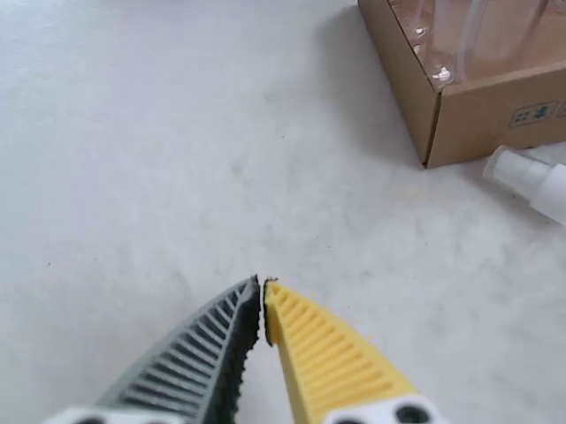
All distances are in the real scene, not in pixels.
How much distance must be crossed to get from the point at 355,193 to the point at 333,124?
56 millimetres

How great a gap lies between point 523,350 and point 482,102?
0.353 feet

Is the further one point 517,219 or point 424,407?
point 517,219

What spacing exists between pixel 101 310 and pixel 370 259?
143 millimetres

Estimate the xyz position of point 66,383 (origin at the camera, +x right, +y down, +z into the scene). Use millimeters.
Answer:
(-106, 82, 195)

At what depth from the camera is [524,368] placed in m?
0.16

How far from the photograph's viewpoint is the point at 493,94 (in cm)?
17.4

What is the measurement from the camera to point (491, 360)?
0.550ft

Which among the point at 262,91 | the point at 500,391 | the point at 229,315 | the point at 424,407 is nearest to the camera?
the point at 424,407

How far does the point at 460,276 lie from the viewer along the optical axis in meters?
0.19

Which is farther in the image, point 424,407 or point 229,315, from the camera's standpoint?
point 229,315

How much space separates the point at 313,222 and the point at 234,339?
0.12m

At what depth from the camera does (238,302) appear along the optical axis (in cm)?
12.0

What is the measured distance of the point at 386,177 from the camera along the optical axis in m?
0.22

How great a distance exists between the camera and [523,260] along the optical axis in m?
0.18

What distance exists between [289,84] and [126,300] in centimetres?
17.4

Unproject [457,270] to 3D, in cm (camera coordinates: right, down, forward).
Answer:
(8.2, 2.6, 18.9)

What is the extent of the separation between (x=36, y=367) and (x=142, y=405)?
161mm

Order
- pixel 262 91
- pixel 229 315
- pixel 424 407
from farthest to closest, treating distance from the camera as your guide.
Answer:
pixel 262 91 → pixel 229 315 → pixel 424 407

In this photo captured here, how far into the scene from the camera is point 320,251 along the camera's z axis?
20.8 centimetres

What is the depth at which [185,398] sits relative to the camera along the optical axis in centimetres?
8.3

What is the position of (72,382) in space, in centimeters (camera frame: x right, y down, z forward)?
(-10.3, 8.1, 19.5)

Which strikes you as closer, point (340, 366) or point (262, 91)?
point (340, 366)
